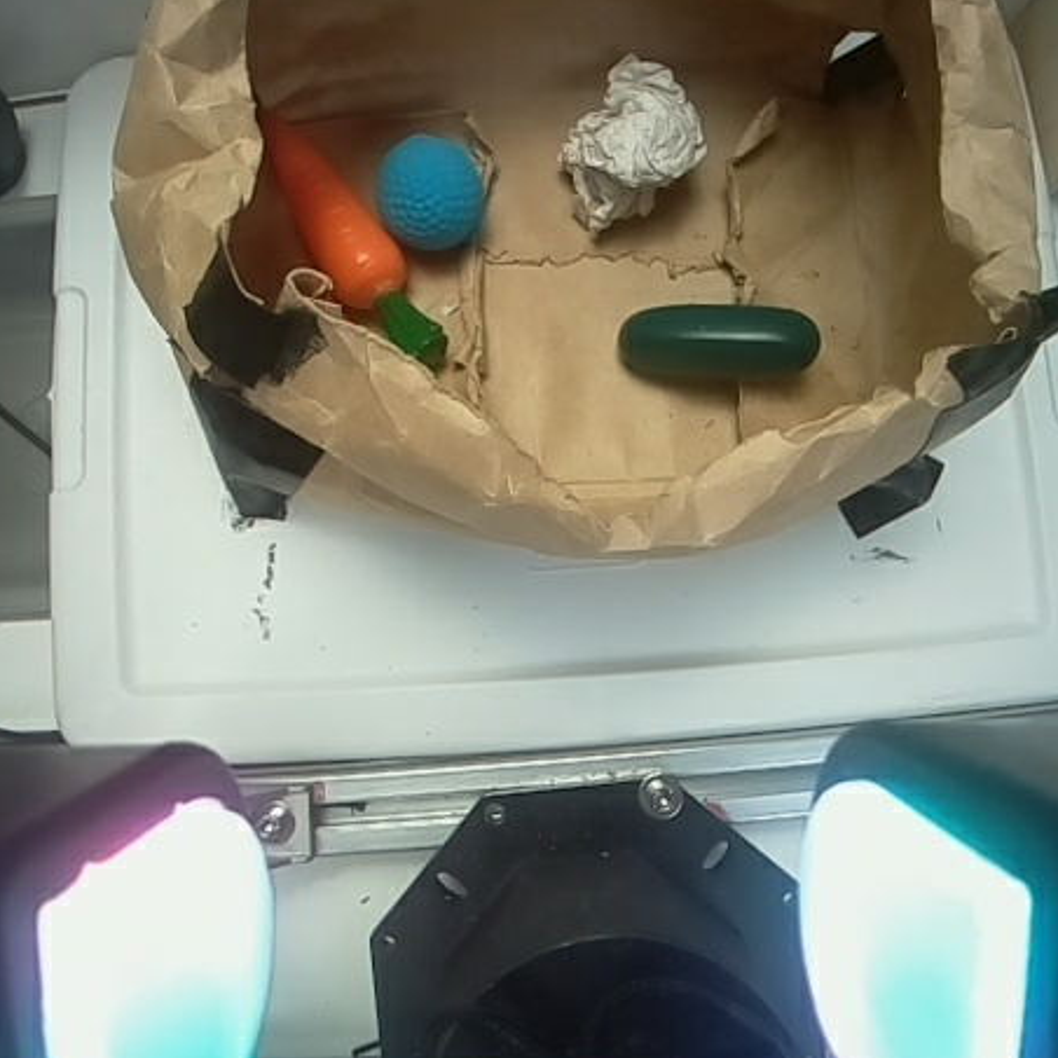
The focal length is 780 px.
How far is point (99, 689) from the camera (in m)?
0.294
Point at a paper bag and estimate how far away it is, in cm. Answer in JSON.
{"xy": [862, 197], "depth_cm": 29.7}
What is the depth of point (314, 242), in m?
0.285
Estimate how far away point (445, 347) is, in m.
0.280
